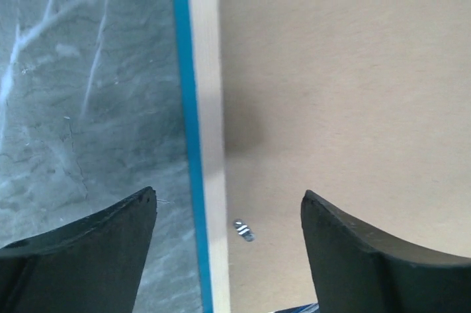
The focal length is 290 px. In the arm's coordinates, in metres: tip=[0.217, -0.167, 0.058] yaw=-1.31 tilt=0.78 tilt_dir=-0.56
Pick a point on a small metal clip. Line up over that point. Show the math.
Small metal clip: at (243, 230)
Where the gripper would land: (188, 164)
Offset right in the image ≈ 0.042 m
Offset up in the image ≈ -0.066 m
Image right, in the arm's axes = (cos(yaw), sin(yaw)) = (cos(-1.31), sin(-1.31)) = (0.258, -0.966)
Image up, in the arm's axes = (-sin(yaw), cos(yaw)) = (0.966, 0.258)
Move = offset right × image right + offset up × image up = 0.042 × (0.258, -0.966) + (-0.066) × (0.966, 0.258) = (-0.053, -0.058) m
Target = tip + move = (0.217, -0.167) + (-0.053, -0.058) = (0.164, -0.225) m
Length of the move = √((-0.053)² + (-0.058)²) = 0.079 m
Lined up already (within 0.02 m)? 0.079 ≥ 0.02, so no
